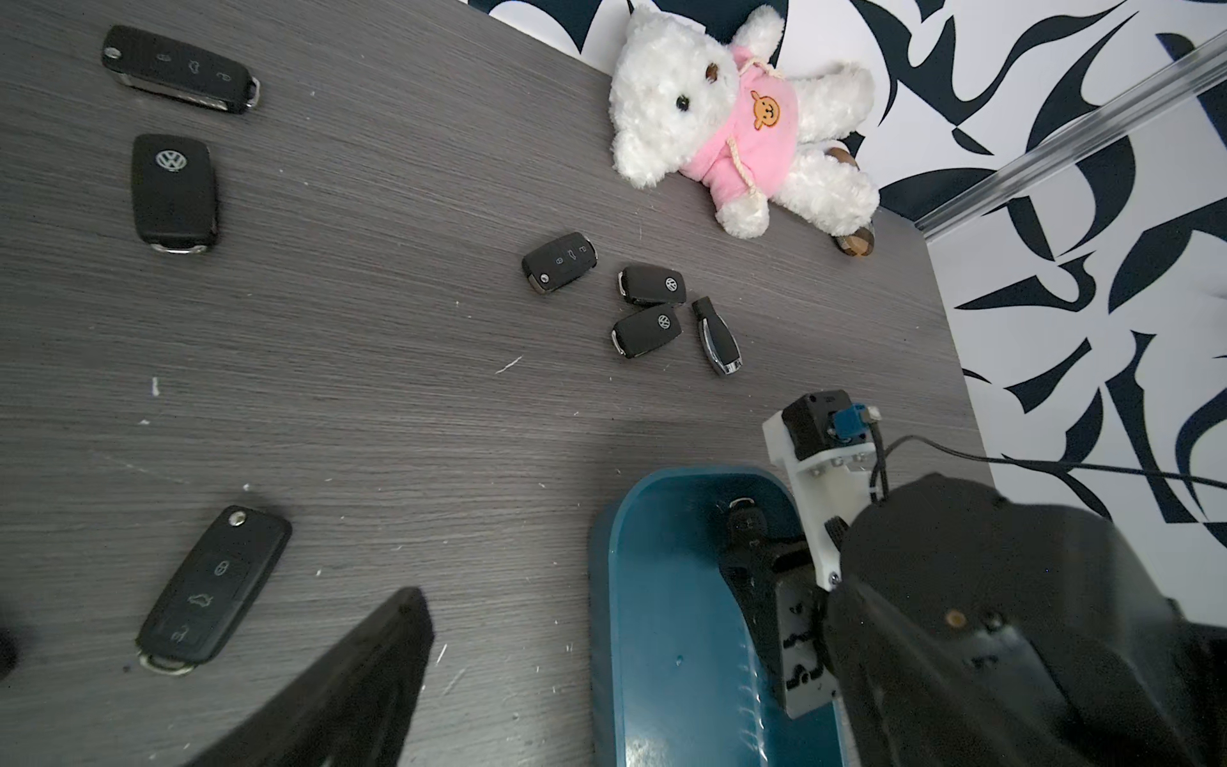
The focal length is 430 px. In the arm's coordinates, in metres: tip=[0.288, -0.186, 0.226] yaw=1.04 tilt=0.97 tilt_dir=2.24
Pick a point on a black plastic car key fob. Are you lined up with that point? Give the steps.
Black plastic car key fob: at (649, 286)
Going straight down, the gripper lands at: (463, 584)
Gap right in the picture: about 0.128 m
Gap up in the picture: about 0.230 m
Picture right, in the arm's axes = (cos(yaw), sin(yaw)) = (cos(1.04), sin(1.04)) = (0.506, 0.862)
Picture up, in the arm's axes = (-sin(yaw), cos(yaw)) = (-0.862, 0.506)
Move = gap right * picture right + gap up * picture up = 0.128 * (0.506, 0.862) + 0.230 * (-0.862, 0.506) = (-0.133, 0.227) m
New position = tip + move = (0.288, -0.186) + (-0.133, 0.227) = (0.155, 0.041) m
Length of the move = sqrt((-0.133)^2 + 0.227^2) = 0.263 m
Lined up (within 0.02 m)? 0.263 >= 0.02, so no
